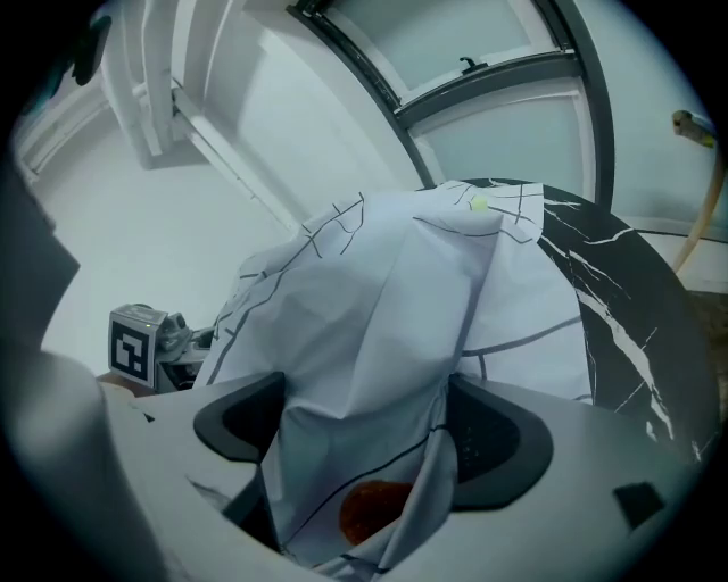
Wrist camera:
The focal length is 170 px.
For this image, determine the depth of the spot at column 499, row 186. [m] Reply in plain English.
It's 0.176m away.

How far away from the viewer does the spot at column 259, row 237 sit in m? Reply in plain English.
The camera is 1.203m from the spot at column 259, row 237.

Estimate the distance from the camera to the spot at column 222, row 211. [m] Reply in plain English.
About 0.991m.

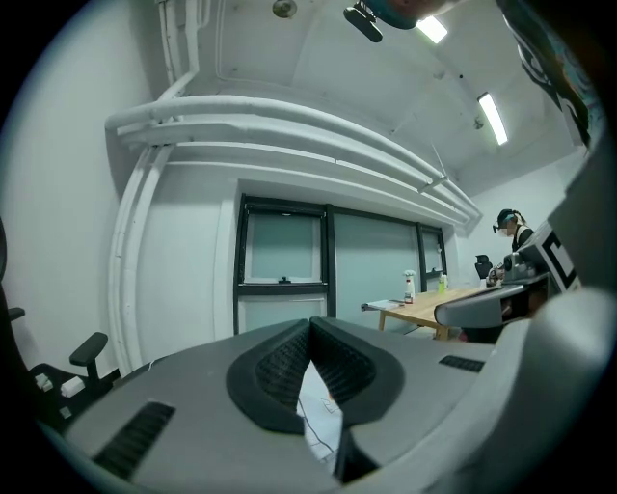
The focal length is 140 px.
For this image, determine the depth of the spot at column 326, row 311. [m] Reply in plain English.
It's 1.393m away.

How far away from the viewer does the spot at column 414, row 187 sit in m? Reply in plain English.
The camera is 1.432m from the spot at column 414, row 187.

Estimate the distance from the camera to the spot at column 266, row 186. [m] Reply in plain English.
About 1.189m.

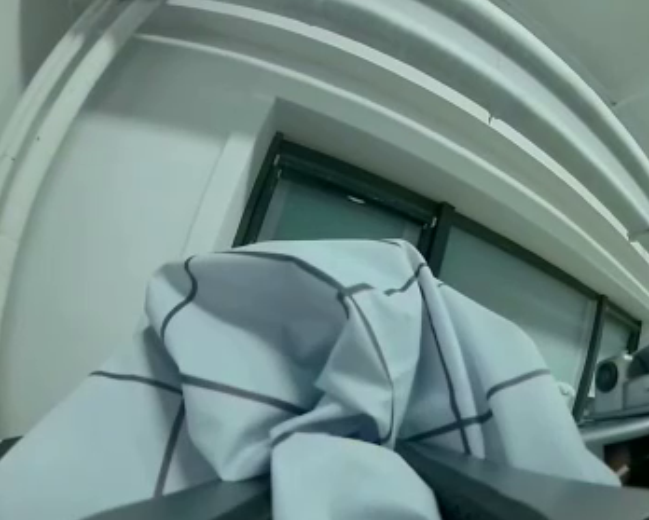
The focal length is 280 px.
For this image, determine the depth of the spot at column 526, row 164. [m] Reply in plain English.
It's 1.117m away.

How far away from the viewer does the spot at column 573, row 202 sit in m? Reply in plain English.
The camera is 1.169m from the spot at column 573, row 202.

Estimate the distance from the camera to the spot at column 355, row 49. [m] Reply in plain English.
About 0.939m.

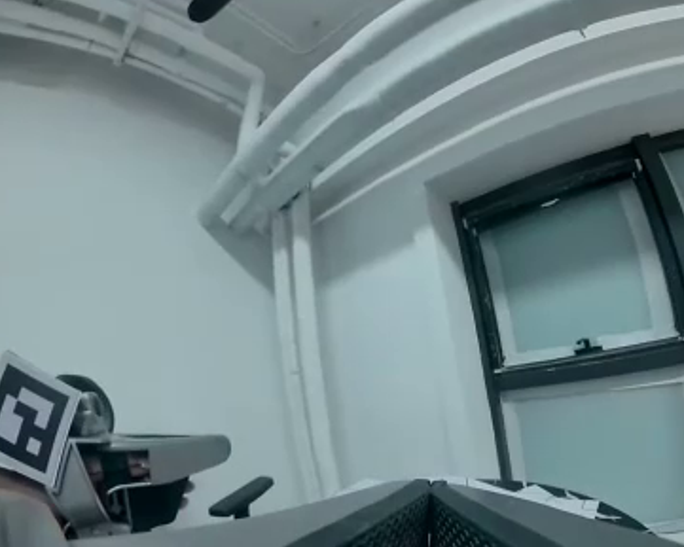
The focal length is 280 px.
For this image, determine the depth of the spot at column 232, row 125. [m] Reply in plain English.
It's 1.993m away.

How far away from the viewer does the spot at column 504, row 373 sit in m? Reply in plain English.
The camera is 1.030m from the spot at column 504, row 373.

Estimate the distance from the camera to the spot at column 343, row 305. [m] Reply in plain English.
About 1.451m.

